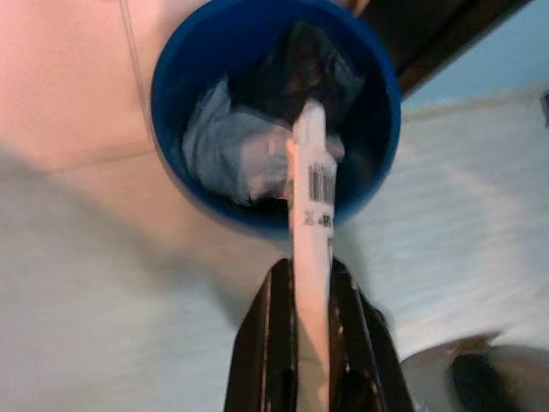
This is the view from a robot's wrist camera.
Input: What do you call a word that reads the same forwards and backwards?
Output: A palindrome
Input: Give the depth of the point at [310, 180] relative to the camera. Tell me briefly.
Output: Estimated at 9.4cm.
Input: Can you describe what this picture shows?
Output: A black gripper holds a long, thin white item with a barcode on it over a round blue bin containing crumpled bags or wrappers.
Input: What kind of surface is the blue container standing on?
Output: A light-coloured floor
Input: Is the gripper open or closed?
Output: Closed around a white item
